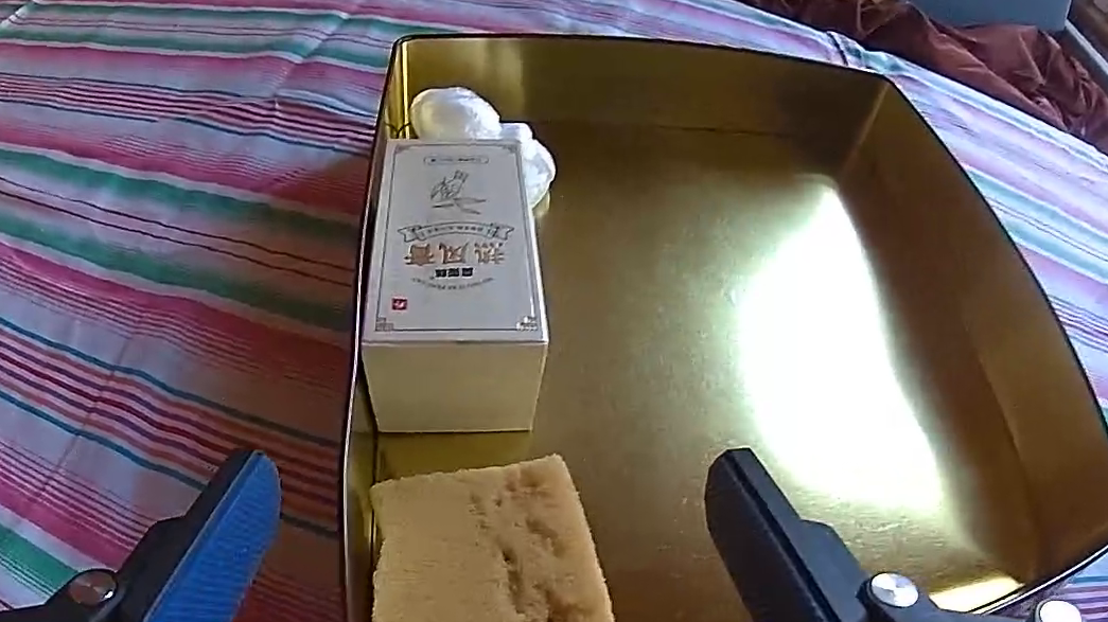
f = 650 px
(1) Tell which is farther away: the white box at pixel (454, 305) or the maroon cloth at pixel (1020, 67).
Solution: maroon cloth
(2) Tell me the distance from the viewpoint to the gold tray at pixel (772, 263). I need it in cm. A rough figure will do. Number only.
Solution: 28
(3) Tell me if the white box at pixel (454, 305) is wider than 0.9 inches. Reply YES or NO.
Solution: YES.
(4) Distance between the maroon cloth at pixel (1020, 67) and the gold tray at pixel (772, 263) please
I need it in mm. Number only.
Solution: 582
